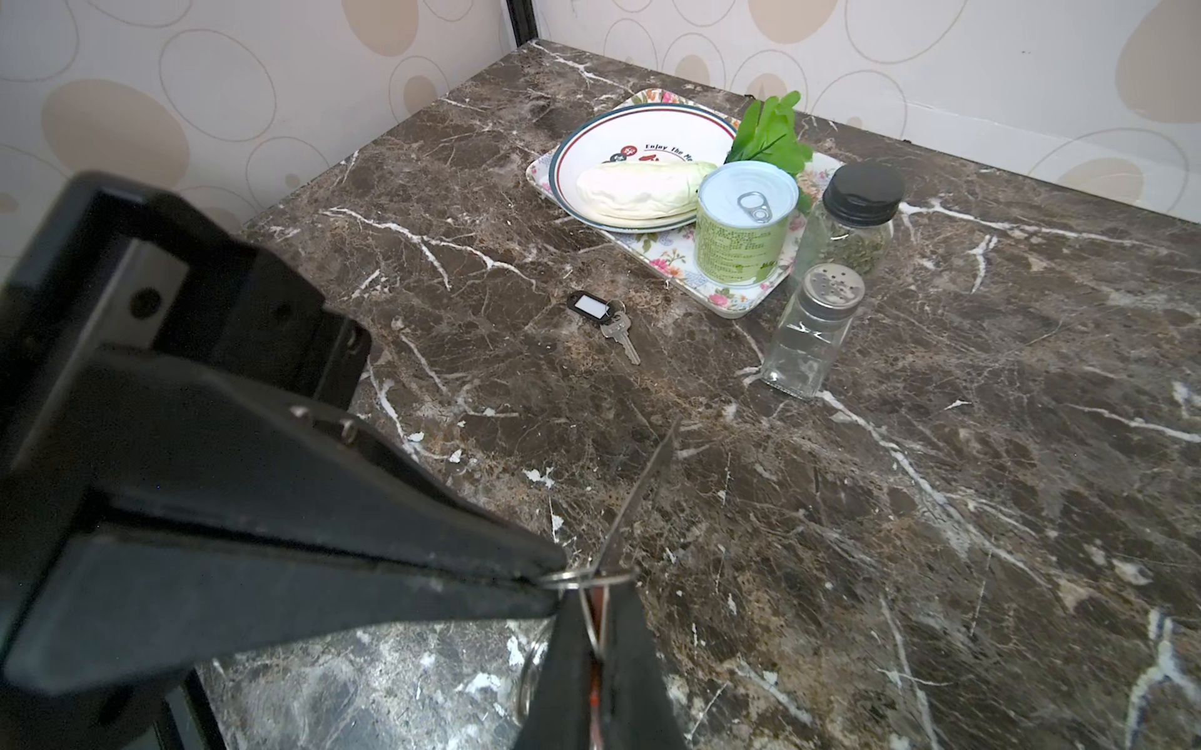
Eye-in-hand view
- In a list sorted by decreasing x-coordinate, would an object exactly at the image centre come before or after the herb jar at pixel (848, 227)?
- After
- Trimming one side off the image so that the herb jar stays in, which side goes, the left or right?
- Left
